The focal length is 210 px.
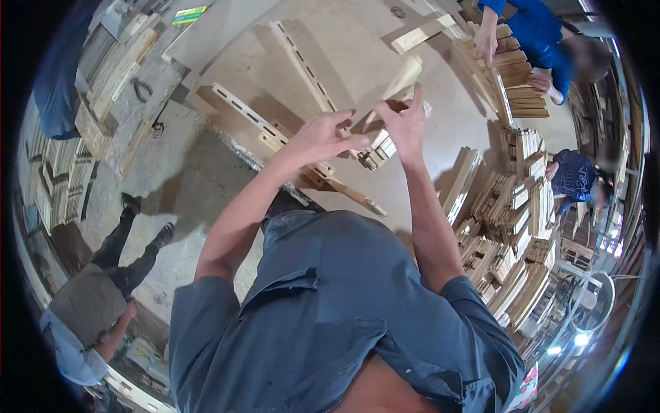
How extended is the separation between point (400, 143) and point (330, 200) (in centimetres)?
26.8

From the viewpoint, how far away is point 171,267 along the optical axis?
1.137 meters

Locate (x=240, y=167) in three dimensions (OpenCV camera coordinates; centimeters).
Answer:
(-59.7, -21.1, 121.3)

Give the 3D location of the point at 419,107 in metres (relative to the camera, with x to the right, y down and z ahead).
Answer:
(0.153, -0.172, 0.340)

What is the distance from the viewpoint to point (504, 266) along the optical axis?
48.7 cm

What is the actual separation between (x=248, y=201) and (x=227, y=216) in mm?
44

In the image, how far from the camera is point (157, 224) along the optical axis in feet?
3.439

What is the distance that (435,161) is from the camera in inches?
24.29

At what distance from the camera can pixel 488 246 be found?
0.559 metres

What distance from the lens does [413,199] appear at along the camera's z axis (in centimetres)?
38.3

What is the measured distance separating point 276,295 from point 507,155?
1.016 metres

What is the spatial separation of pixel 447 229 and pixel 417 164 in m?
0.130

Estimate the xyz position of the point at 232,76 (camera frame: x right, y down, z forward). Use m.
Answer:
(-0.263, -0.316, 0.424)

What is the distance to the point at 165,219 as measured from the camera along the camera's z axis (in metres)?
1.081

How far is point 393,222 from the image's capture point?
24.85 inches

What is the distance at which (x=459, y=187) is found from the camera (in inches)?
25.02
